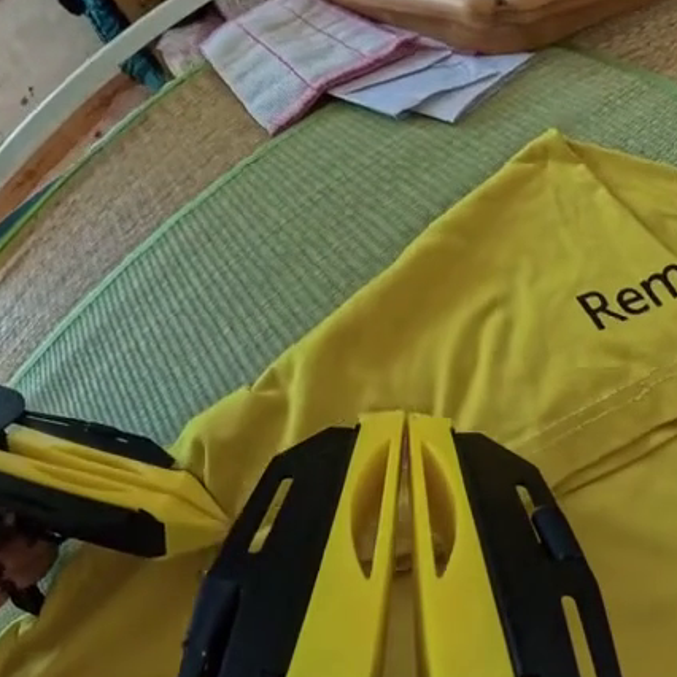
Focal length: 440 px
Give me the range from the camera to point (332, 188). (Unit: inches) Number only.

14.9

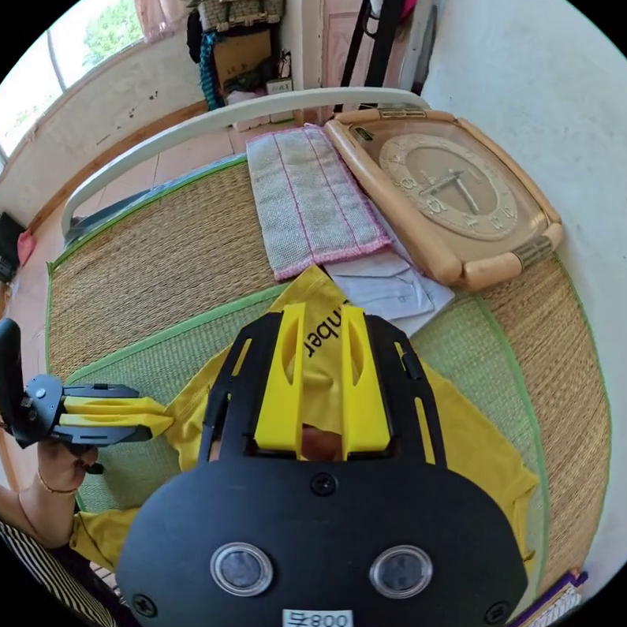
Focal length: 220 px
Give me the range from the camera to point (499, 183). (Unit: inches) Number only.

13.2

